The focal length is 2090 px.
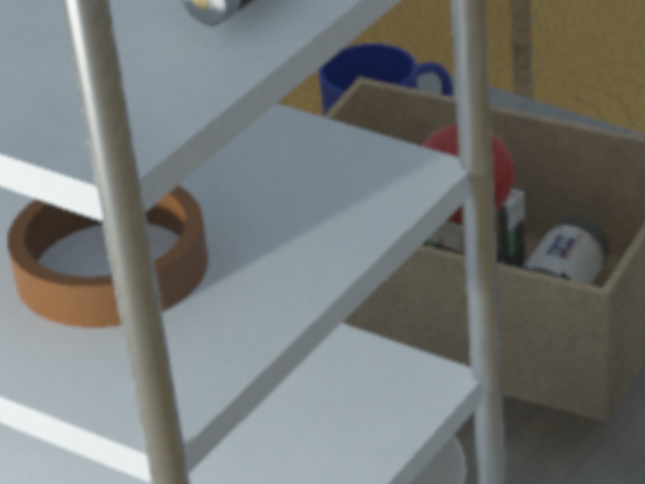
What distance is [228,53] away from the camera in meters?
0.90

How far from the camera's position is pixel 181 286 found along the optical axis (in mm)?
987

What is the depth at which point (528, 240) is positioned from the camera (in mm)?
1735

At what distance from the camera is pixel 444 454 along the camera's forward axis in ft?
4.81
